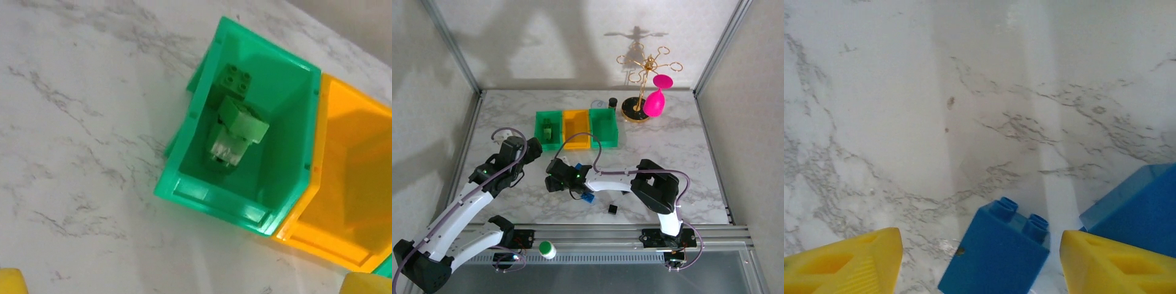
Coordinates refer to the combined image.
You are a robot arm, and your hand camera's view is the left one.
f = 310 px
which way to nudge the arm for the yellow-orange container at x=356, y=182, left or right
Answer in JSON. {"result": "right"}
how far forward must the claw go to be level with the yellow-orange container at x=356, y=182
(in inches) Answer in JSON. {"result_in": 10.5}
